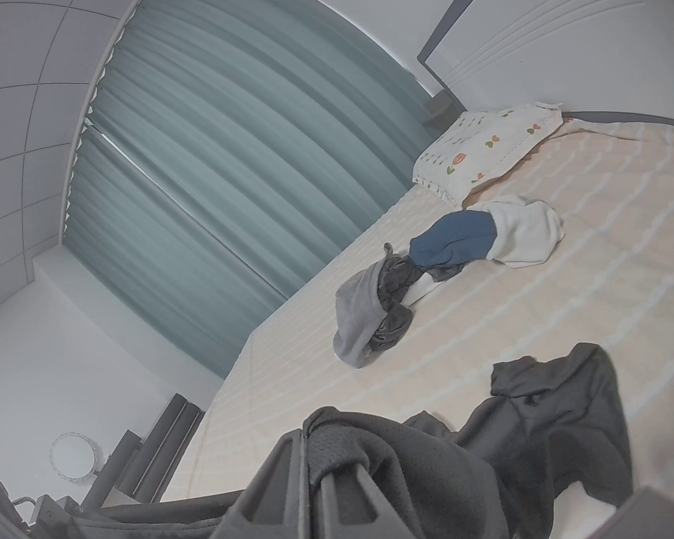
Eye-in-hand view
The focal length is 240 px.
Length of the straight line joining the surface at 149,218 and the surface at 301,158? 1.4 metres
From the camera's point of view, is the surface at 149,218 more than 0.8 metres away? Yes
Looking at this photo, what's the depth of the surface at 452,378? 0.3 metres
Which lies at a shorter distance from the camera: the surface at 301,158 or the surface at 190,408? The surface at 301,158
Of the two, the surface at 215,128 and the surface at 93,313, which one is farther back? The surface at 93,313
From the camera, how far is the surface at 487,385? 0.3 metres
